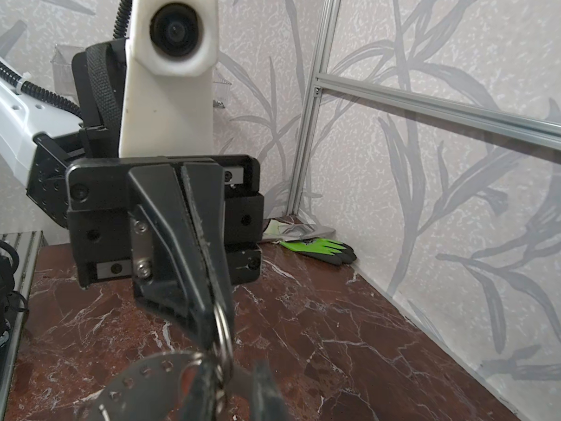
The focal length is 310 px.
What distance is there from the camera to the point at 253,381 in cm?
8.3

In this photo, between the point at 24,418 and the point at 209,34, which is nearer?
the point at 209,34

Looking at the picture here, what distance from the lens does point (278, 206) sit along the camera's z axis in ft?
3.426

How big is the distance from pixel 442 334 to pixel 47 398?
0.700 m

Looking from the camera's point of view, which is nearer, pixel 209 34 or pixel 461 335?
pixel 209 34

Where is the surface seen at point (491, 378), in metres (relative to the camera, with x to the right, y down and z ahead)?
(0.357, 0.271, 0.628)

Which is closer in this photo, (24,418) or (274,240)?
(24,418)

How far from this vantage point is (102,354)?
47.2 centimetres

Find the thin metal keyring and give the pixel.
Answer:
(223, 332)

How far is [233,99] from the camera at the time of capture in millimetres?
816

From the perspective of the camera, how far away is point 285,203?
3.449ft

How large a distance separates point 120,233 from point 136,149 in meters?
0.041

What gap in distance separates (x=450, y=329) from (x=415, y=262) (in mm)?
130

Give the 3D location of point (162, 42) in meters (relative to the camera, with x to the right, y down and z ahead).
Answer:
(-0.049, -0.064, 0.119)

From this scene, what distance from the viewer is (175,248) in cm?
10.6

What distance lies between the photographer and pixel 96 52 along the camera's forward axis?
0.593 ft

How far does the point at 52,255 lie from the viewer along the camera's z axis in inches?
24.80

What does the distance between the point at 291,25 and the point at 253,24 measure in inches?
4.33
